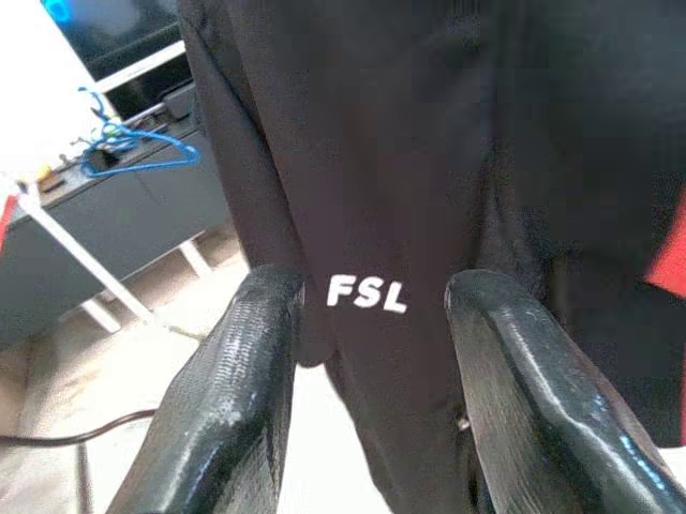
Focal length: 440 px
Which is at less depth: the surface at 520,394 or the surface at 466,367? The surface at 520,394
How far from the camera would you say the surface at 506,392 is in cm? 6.7 cm
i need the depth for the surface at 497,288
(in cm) 8.1 cm
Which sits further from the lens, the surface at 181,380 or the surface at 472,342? The surface at 472,342
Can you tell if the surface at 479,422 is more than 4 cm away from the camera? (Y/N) Y
